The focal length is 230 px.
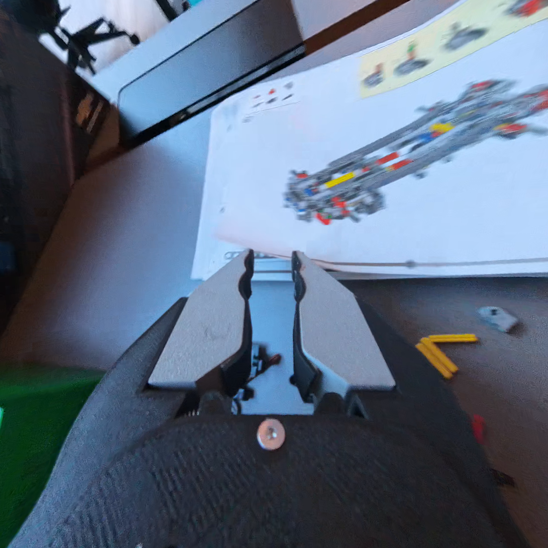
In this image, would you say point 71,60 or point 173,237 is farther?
point 71,60

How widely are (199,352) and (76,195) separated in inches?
14.61

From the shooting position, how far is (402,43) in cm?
19.0

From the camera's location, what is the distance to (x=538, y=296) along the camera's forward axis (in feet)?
0.441

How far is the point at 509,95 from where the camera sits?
0.476 feet

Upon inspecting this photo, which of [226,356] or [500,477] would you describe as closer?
[226,356]

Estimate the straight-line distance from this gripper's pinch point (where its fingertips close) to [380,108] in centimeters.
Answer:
14.5

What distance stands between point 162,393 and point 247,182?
0.644 feet

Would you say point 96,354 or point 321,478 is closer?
point 321,478

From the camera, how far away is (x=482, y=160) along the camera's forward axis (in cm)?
14.1

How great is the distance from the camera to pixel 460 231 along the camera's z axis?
0.136 metres

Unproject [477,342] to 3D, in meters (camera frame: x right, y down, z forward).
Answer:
(0.124, 0.042, 0.140)

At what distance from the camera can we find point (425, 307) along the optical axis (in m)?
0.153

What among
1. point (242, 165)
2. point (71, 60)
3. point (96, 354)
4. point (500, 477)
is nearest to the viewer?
point (500, 477)

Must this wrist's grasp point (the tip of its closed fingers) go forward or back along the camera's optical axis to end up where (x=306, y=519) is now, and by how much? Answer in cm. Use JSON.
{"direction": "back", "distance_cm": 11.3}

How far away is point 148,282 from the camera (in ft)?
0.791

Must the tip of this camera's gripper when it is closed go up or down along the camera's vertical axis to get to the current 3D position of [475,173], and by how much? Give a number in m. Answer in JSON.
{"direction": "up", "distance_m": 0.046}

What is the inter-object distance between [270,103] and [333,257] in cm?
17.4

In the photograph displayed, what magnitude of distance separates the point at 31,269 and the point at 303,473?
1.421ft

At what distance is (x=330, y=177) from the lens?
185mm

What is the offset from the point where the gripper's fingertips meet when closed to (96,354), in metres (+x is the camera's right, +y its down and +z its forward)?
(-0.191, 0.101, 0.095)

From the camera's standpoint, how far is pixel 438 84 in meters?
0.167

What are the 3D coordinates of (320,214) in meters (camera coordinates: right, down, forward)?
(0.037, -0.047, 0.182)

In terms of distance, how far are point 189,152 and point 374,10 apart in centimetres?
21.9

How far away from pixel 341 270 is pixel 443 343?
0.255 ft

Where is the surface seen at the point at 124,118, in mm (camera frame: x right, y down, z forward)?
(-203, -210, 311)

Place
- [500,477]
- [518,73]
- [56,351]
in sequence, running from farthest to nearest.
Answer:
1. [56,351]
2. [518,73]
3. [500,477]
